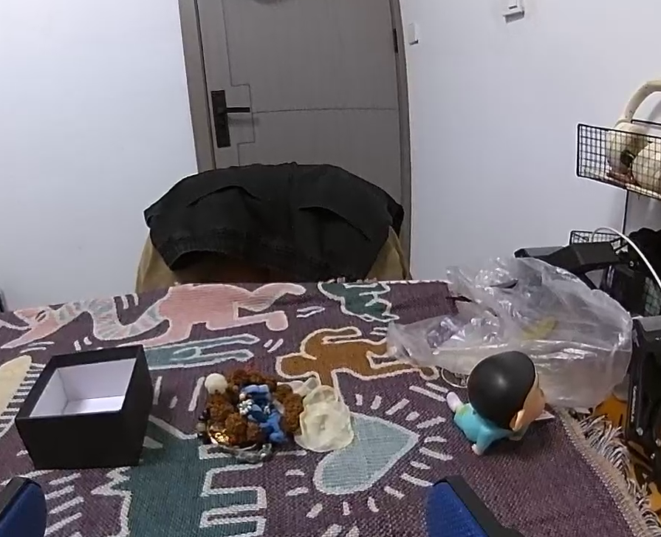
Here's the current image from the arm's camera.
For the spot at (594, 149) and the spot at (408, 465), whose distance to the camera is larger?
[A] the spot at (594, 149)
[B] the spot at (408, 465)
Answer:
A
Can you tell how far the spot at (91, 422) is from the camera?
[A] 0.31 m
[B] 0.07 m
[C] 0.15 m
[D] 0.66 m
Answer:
A
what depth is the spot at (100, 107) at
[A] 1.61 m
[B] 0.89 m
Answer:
A
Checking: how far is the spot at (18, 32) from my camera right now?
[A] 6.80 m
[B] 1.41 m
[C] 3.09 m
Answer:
B
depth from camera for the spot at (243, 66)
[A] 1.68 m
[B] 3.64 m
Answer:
A
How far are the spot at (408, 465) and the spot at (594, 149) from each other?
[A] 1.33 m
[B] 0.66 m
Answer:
B
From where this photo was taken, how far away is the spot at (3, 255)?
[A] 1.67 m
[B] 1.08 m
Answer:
A
